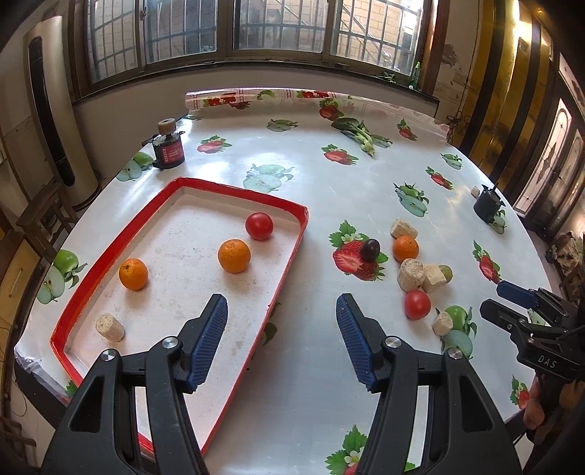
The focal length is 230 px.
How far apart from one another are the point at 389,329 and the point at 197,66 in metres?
1.541

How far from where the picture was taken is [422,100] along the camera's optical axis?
1.036 metres

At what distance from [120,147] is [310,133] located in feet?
5.683

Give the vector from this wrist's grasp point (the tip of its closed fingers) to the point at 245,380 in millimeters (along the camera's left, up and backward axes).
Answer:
(31, -89, -39)

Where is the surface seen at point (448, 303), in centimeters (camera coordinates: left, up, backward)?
(-21.7, -8.2, -22.6)

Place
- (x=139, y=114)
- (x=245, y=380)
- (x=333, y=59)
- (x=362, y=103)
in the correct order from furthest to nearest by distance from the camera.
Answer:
(x=139, y=114), (x=333, y=59), (x=362, y=103), (x=245, y=380)

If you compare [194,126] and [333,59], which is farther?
[333,59]

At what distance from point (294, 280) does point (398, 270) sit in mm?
135

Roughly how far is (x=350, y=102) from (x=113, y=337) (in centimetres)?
74.8

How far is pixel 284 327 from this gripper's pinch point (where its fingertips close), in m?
0.091

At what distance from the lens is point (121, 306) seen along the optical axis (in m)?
0.197

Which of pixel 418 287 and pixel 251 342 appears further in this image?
pixel 418 287

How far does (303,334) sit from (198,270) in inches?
5.13

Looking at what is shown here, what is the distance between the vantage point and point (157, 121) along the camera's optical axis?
1.275 m

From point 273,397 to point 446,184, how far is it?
556mm

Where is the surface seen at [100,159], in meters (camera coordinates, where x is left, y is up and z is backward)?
(1.639, 0.729, -1.456)

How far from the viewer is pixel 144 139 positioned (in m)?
1.375

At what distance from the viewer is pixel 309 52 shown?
40.24 inches

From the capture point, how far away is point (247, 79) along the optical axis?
3.590ft

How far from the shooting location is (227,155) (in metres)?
0.413

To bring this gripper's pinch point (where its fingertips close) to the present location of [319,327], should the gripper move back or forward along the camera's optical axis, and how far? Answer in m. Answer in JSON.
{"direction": "forward", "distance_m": 0.077}

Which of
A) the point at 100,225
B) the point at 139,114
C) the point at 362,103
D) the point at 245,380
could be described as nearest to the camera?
the point at 245,380

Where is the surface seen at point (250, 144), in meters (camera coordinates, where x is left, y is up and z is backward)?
(0.065, 0.205, -0.449)

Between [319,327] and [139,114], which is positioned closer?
[319,327]

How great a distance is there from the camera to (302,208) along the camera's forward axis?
0.275m

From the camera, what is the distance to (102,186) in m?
1.549

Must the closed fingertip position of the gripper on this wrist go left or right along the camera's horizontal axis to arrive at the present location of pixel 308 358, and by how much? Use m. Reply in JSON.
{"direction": "right", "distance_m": 0.025}
